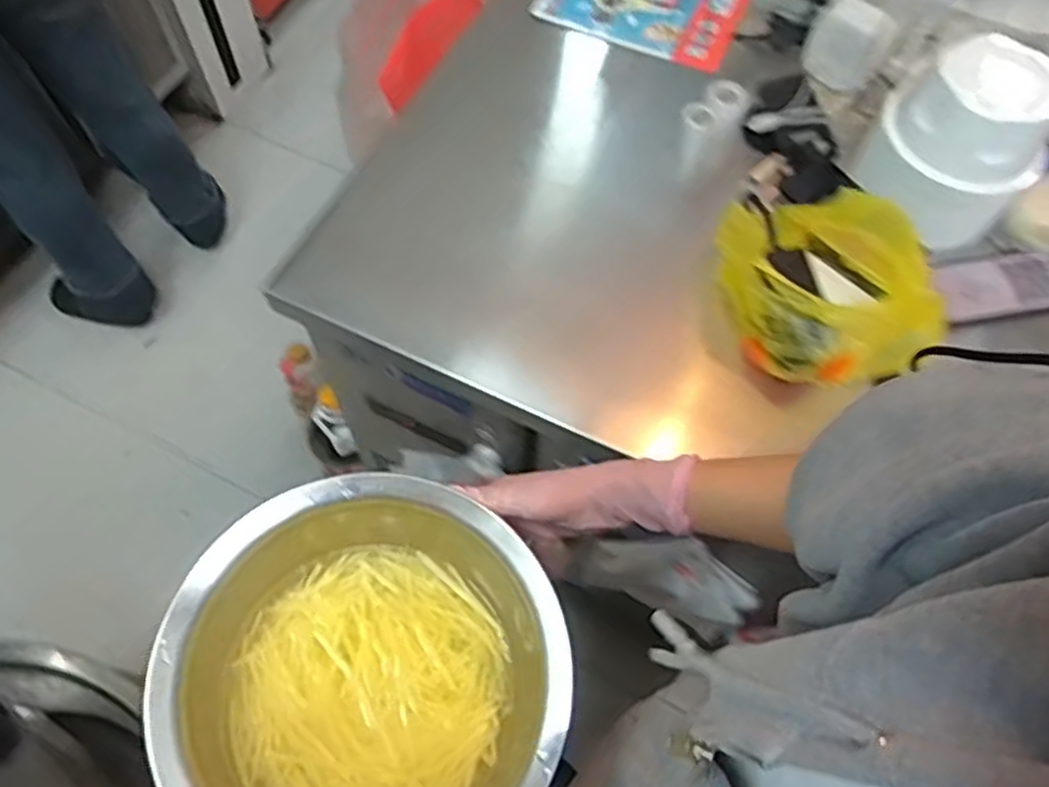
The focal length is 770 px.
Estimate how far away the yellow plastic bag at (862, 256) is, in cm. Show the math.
Edge pixels: (721, 294), (941, 294)
Physical size ≈ 22.3 cm
Size in the image = 941 - 721 = 220 px
Distance = focal length × physical size / size in the image = 770 × 22.3 / 220 = 78.0 cm
